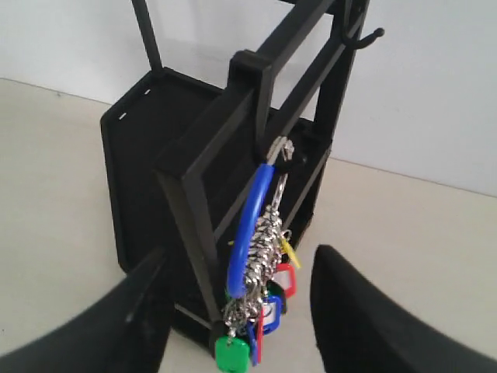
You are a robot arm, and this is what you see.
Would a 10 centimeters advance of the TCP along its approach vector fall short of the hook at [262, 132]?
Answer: No
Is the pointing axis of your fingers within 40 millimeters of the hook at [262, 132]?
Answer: Yes
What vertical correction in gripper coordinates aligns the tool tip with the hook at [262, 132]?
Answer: 2.5 centimeters up
